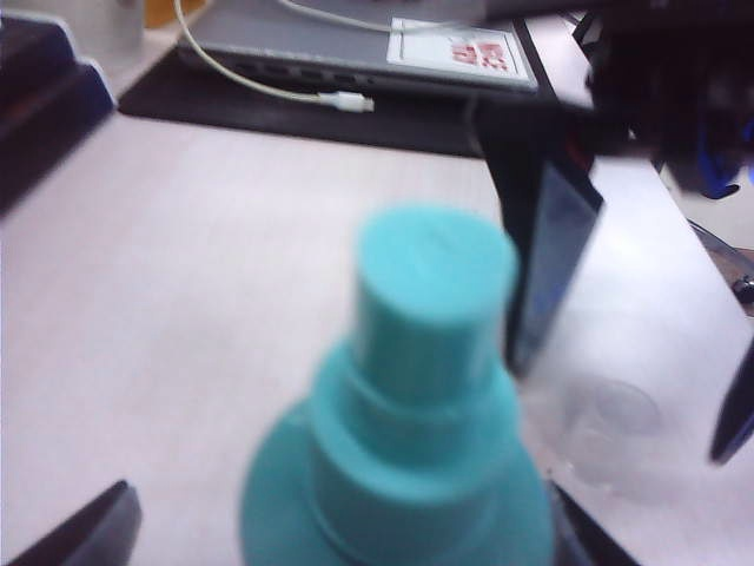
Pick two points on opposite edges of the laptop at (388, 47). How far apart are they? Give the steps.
Physical size ≈ 20.6 cm
Edges: (203, 47), (523, 47)
Size in the image = 523 − 203 = 320 px
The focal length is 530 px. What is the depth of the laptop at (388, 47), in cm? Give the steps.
Depth = focal length × physical size ÷ size in the image = 530 × 20.6 ÷ 320 = 34.1 cm
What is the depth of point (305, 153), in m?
0.281
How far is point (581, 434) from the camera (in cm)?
16.7
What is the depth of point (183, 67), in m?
0.338
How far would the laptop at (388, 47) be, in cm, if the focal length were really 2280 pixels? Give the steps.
Depth = focal length × physical size ÷ size in the image = 2280 × 20.6 ÷ 320 = 146.8 cm
